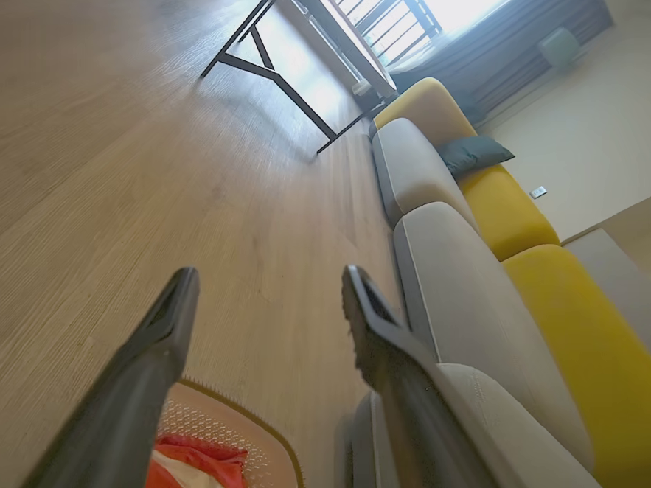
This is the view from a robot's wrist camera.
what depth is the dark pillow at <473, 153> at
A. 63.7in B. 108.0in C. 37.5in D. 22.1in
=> B. 108.0in
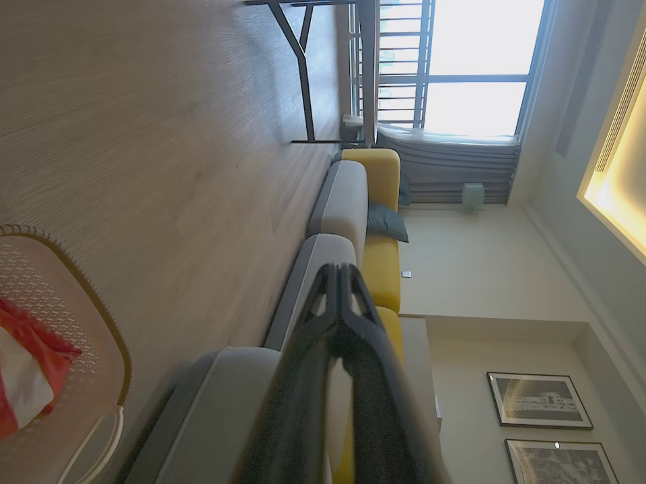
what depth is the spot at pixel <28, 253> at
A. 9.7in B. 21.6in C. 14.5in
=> C. 14.5in
